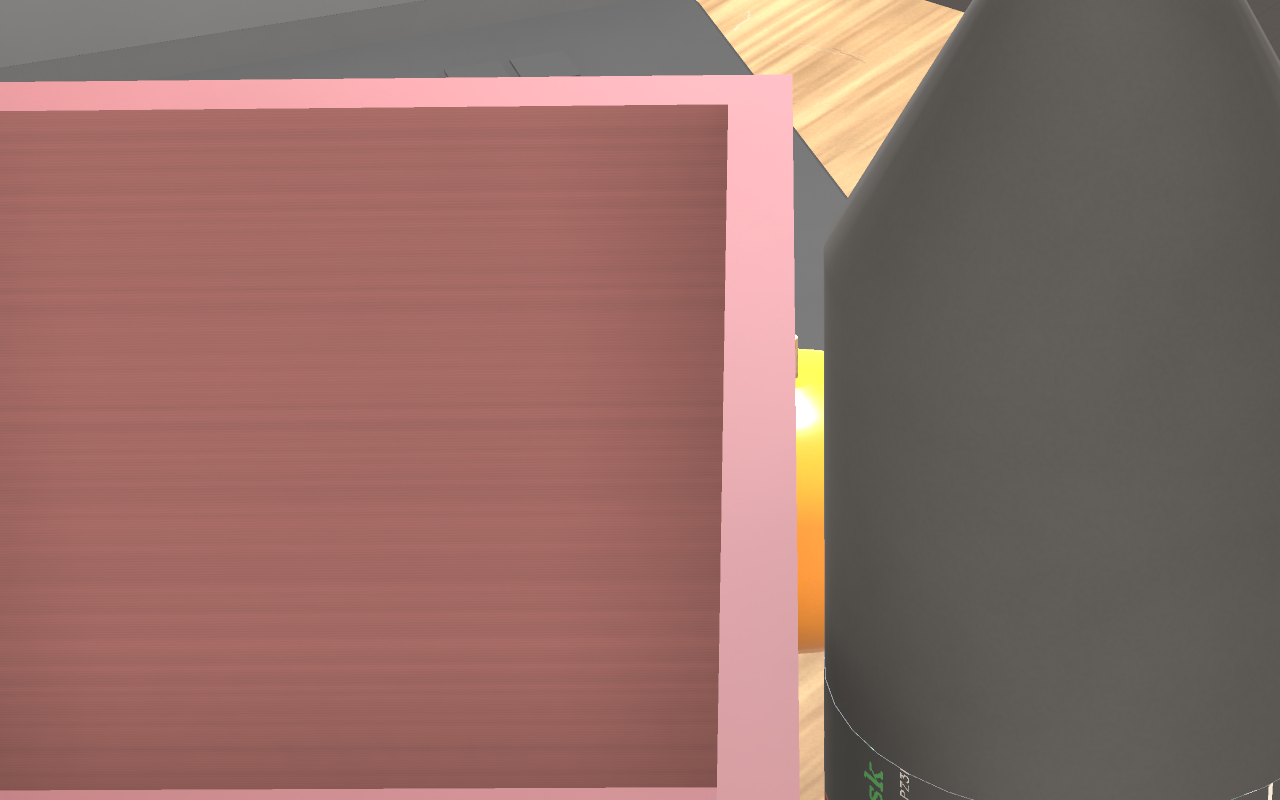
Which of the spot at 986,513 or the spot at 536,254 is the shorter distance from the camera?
The spot at 986,513

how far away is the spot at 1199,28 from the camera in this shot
67.1 cm

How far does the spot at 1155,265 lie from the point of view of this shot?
67.0 cm

